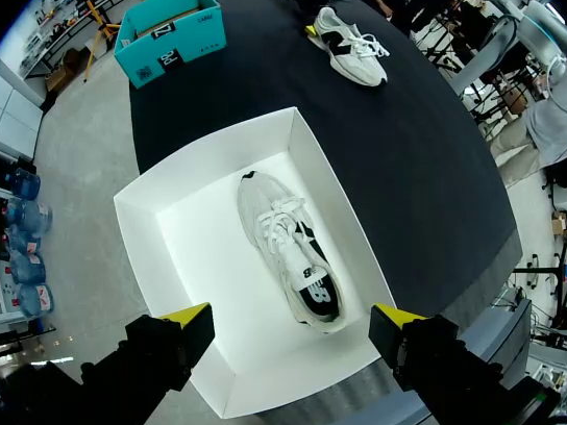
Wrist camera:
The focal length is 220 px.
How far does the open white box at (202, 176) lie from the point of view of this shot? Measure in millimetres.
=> 370
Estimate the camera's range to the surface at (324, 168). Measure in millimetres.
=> 301
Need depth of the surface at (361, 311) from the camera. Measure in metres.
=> 0.378
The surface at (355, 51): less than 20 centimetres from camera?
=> Nope
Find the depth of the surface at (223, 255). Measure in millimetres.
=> 389
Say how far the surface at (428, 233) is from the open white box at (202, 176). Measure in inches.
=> 19.1
